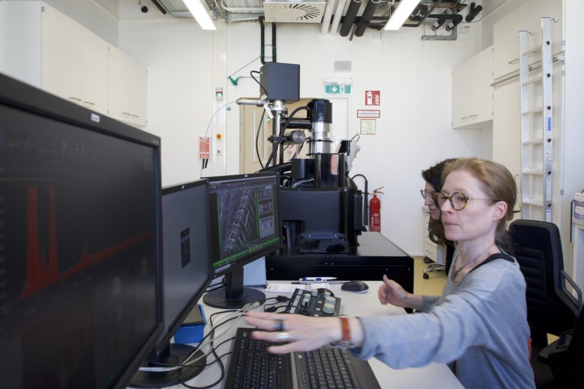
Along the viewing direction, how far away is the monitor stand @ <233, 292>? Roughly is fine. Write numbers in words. One hundred seventy centimetres
